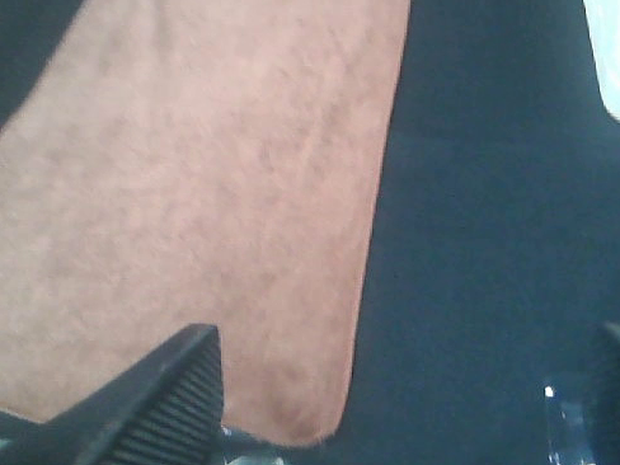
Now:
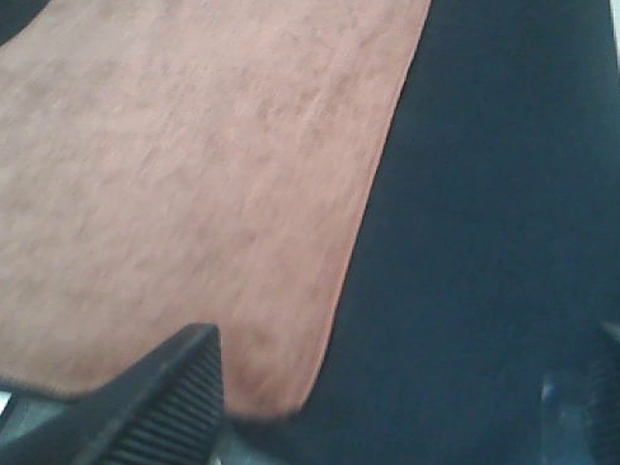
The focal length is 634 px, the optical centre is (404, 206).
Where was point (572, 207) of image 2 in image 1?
[559, 213]
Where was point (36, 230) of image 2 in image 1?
[80, 295]
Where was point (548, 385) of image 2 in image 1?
[550, 387]
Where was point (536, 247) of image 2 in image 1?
[529, 256]
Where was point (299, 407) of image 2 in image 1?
[333, 430]
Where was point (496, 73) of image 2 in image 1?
[477, 83]
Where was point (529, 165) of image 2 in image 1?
[516, 176]
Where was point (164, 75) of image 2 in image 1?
[169, 126]
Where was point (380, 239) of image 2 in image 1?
[387, 266]
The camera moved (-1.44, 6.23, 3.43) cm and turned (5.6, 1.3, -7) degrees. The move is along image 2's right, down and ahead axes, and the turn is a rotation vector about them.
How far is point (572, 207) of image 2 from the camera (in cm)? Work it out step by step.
Same point in image 1: (559, 213)
Lens distortion: small
With the camera's turn undone = (559, 213) rotated by (-5.6, -1.3, 7) degrees = (539, 293)
Parallax in y = 293 - 207 = 86 px
Pixels from centre = 293 - 206 = 87 px
Depth = (focal length * move down - pixels from centre * move ahead) / parallax = (634 * 6.23 - 87 * 3.43) / 86 = (3949.82 - 298.41) / 86 = 3651.41 / 86 = 42.5 cm
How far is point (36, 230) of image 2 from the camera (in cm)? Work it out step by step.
Same point in image 1: (80, 295)
Lens distortion: small
With the camera's turn undone = (80, 295) rotated by (-5.6, -1.3, 7) degrees = (44, 318)
Parallax in y = 318 - 230 = 88 px
Pixels from centre = 318 - 206 = 112 px
Depth = (focal length * move down - pixels from centre * move ahead) / parallax = (634 * 6.23 - 112 * 3.43) / 88 = (3949.82 - 384.16) / 88 = 3565.66 / 88 = 40.5 cm
